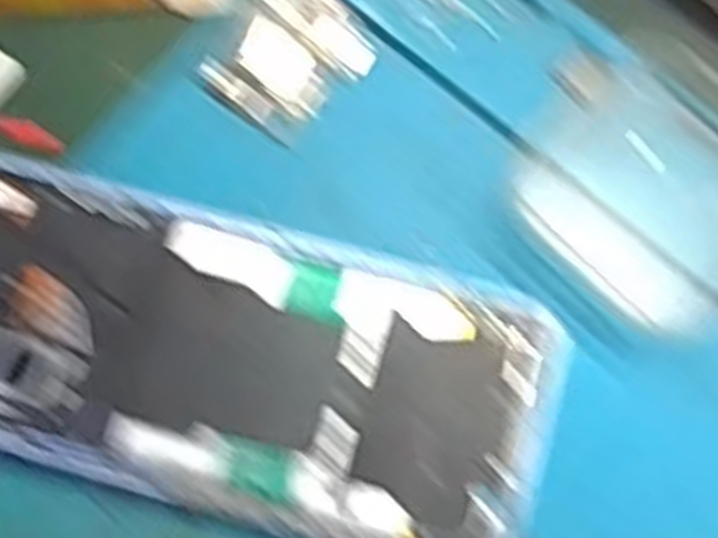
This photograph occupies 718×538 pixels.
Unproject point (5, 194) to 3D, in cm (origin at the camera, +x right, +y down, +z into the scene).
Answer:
(-9.4, -1.9, 29.0)

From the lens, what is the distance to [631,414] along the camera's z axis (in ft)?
0.954

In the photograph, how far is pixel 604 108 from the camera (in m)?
0.314

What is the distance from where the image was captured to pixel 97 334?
279mm

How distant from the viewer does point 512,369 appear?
28.8 centimetres

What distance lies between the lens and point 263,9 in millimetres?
319

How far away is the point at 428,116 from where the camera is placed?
31.1cm

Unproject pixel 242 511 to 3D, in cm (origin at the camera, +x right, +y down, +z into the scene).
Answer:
(-2.9, 6.0, 27.0)

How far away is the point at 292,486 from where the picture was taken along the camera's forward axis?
27.2 centimetres

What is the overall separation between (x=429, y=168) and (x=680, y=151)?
0.067 meters

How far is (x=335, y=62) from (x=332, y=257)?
2.35 inches

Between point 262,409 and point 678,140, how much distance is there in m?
0.134

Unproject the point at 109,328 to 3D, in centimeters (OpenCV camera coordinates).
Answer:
(-6.4, 1.5, 28.0)

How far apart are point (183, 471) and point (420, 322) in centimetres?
7.1

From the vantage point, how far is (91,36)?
1.036ft

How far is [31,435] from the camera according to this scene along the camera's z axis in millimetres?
269
